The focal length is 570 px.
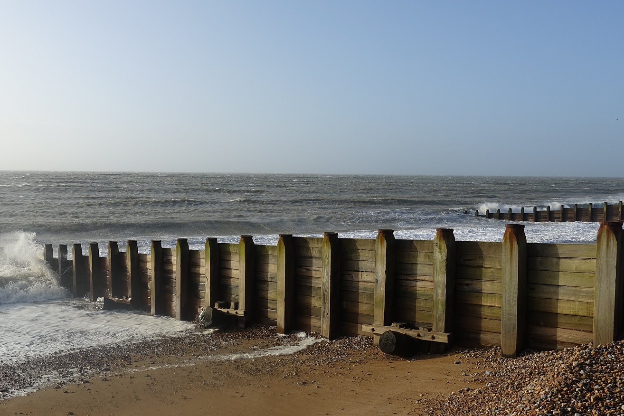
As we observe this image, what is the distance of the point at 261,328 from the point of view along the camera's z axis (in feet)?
31.8

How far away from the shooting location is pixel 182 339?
31.9ft

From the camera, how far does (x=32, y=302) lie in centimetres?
1305

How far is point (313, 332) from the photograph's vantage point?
9090 mm

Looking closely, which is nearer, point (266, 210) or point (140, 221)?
point (140, 221)

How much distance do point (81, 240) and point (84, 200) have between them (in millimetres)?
26228

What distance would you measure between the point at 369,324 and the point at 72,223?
98.9 feet

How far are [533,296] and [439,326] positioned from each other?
4.04 ft

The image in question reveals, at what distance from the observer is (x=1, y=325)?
11.0 meters

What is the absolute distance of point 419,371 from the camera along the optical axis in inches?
277

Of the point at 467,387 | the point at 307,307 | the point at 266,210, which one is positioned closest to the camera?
the point at 467,387

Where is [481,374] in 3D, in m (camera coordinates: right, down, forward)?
(1.88, 1.86, 6.51)

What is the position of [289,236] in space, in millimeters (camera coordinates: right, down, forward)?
(-361, 454, 9130)

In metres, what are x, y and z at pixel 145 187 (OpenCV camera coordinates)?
(-22.04, -2.64, 74.45)

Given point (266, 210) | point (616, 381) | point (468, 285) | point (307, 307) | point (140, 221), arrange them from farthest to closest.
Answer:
point (266, 210) > point (140, 221) > point (307, 307) > point (468, 285) > point (616, 381)

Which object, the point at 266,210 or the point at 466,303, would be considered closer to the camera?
the point at 466,303

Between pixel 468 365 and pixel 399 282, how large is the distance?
1.56 m

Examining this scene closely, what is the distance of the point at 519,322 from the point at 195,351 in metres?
4.82

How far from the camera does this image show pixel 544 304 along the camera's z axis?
22.8 ft

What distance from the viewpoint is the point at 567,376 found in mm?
4978

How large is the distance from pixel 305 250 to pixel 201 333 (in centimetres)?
256

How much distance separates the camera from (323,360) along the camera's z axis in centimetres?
792

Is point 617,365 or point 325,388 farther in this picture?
point 325,388
